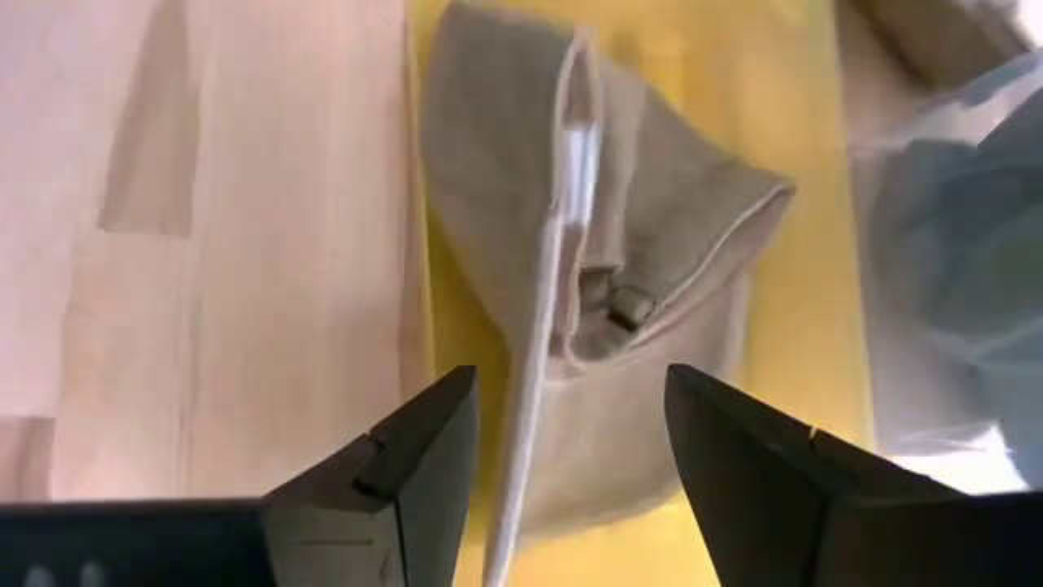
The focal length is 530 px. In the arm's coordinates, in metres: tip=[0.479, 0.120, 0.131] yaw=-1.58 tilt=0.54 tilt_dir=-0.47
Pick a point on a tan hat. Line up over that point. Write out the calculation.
Tan hat: pixel (611, 279)
Where the gripper would land: (475, 371)
Offset right in the image ≈ 0.058 m
Offset up in the image ≈ 0.042 m
Image right, in the arm's axes = (cos(yaw), sin(yaw)) = (cos(-1.58), sin(-1.58)) = (-0.009, -1.000)
Image up, in the arm's axes = (-sin(yaw), cos(yaw)) = (1.000, -0.009)
Move = offset right × image right + offset up × image up = 0.058 × (-0.009, -1.000) + 0.042 × (1.000, -0.009) = (0.041, -0.058) m
New position = tip + move = (0.479, 0.120) + (0.041, -0.058) = (0.520, 0.062) m
Length of the move = √(0.041² + (-0.058)²) = 0.071 m
Lined up already (within 0.02 m)? 0.071 ≥ 0.02, so no
